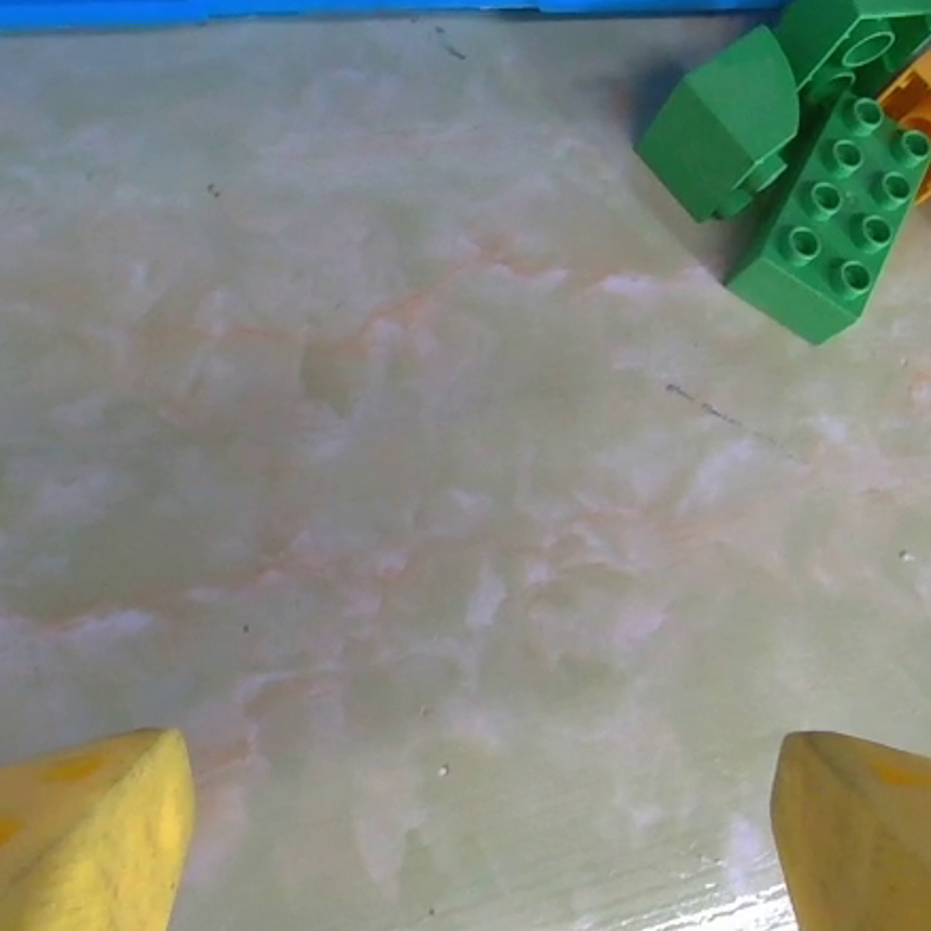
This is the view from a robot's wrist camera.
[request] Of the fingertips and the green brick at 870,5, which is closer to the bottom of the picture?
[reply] the fingertips
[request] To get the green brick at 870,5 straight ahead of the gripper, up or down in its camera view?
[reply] up
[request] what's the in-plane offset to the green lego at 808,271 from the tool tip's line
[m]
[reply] 0.083 meters to the right; 0.010 meters up
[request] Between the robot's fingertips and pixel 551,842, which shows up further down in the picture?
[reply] pixel 551,842
